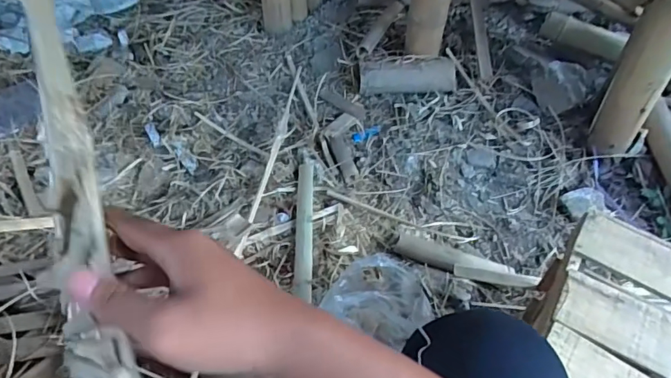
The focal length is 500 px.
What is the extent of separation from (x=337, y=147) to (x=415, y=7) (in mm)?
424

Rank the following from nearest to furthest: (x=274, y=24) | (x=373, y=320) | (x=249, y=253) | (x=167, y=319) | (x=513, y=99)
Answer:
(x=167, y=319) → (x=373, y=320) → (x=249, y=253) → (x=513, y=99) → (x=274, y=24)

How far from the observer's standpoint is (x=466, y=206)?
1129 mm

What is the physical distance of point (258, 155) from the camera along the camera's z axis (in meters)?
1.185

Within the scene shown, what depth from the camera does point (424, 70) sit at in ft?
4.240

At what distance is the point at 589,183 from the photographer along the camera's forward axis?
1142mm

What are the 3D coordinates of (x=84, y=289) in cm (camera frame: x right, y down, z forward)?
(-13.6, 5.4, 26.9)

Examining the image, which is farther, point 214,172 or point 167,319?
point 214,172

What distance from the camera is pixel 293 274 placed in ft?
3.105

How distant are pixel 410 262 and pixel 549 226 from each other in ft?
1.108

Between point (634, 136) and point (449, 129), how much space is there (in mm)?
421

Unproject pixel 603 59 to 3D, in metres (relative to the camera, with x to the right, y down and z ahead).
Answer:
(0.722, -0.348, 1.339)

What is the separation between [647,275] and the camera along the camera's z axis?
64.4cm

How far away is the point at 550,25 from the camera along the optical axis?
1.447 m

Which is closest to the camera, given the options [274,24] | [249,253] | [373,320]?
[373,320]

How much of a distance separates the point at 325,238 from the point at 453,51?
0.727 m

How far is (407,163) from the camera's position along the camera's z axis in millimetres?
1182

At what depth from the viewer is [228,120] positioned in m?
1.277

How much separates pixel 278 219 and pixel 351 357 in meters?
0.798

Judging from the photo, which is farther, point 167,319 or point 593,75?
point 593,75

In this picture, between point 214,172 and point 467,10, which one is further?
point 467,10

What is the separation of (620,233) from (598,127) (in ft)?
1.830

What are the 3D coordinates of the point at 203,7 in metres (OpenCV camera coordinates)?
(-0.417, -0.571, 1.563)
